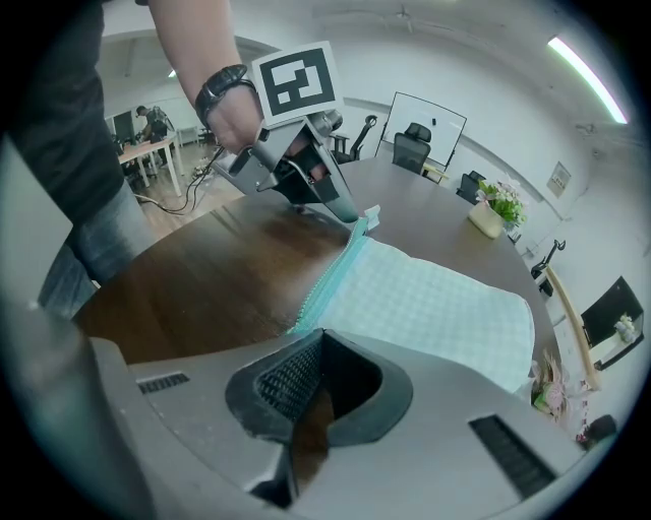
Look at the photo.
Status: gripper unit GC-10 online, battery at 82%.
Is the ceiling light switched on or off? Switched on
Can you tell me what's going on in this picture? A person wearing a black watch holds a gripper device with a black-and-white marker at the corner of a light teal checked pouch on a dark wooden table, in a room with office chairs, a whiteboard and flowers.
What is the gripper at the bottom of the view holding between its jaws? Nothing, its jaws are empty
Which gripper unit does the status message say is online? The gripper unit online is GC-10.
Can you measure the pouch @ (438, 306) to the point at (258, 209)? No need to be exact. 30 centimeters
